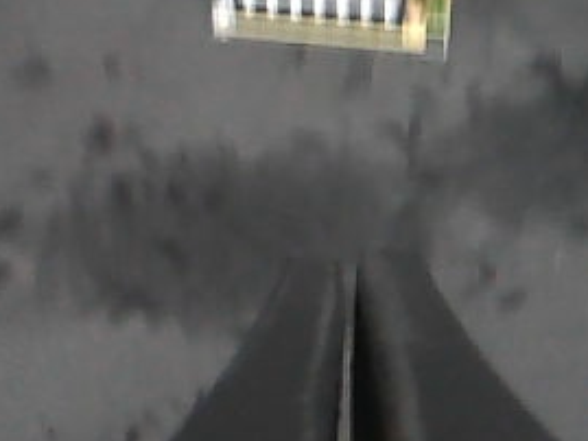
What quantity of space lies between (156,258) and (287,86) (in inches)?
3.55

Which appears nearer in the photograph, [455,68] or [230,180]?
[230,180]

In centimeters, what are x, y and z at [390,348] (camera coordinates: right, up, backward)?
(0.8, -1.1, -9.7)

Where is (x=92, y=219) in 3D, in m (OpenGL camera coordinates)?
(-0.068, 0.001, -0.377)

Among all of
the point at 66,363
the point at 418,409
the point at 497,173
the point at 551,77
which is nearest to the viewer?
the point at 418,409

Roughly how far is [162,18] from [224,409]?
370mm

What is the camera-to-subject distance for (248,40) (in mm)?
429

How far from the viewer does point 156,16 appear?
0.44m

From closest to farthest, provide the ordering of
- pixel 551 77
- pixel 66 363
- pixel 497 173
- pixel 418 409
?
pixel 418 409, pixel 66 363, pixel 497 173, pixel 551 77

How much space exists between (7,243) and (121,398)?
0.07 m

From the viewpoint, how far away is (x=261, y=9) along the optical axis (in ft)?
1.41

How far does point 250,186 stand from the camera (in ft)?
1.25

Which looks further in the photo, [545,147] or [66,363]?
[545,147]

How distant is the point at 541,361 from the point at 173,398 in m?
0.11

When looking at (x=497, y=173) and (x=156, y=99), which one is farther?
(x=156, y=99)

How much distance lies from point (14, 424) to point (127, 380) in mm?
33

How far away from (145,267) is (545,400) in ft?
0.43

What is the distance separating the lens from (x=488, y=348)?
33.6 cm

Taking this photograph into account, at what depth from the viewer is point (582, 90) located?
1.322 ft

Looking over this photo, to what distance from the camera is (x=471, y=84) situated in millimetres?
407

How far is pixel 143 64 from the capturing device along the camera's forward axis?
1.391ft

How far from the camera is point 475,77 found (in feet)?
1.34

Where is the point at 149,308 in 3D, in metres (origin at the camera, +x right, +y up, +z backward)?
(-0.045, -0.027, -0.352)
